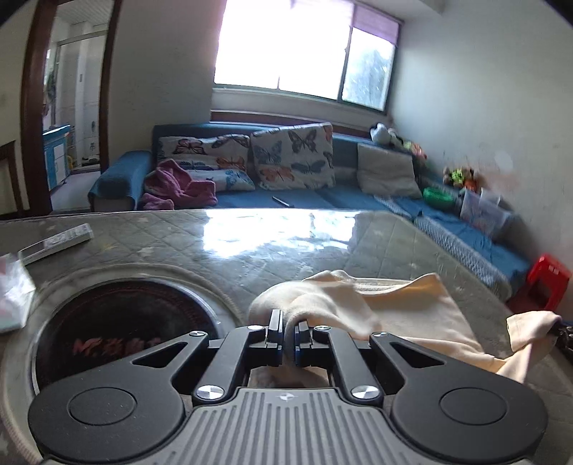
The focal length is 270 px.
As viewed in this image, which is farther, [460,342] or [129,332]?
[460,342]

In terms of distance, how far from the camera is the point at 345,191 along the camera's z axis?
6.136ft

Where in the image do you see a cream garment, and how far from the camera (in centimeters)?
(411, 307), 34.0 centimeters

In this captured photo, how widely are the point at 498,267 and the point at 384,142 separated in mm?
1466

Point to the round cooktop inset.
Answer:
[118, 321]

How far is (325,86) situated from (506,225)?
87.00 inches

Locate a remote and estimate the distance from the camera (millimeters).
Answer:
(57, 243), 325 millimeters

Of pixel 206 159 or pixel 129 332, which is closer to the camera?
pixel 129 332

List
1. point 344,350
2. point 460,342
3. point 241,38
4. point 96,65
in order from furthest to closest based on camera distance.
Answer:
point 96,65, point 241,38, point 460,342, point 344,350

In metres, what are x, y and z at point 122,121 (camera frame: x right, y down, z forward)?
(-1.159, -0.925, 1.445)

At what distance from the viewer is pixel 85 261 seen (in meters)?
0.326

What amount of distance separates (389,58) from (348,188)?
2.024 metres

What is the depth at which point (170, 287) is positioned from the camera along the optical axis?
0.323 metres

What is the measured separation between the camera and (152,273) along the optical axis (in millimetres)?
337

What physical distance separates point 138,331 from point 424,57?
3.230 meters

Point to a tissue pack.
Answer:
(10, 296)

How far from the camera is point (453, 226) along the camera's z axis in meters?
1.589

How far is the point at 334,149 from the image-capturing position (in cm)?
193.8

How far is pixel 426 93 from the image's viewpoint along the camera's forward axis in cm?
213.6

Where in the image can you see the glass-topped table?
[287,236]

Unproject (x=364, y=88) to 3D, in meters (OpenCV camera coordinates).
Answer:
(0.875, -1.890, 2.549)

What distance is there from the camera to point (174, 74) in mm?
1415
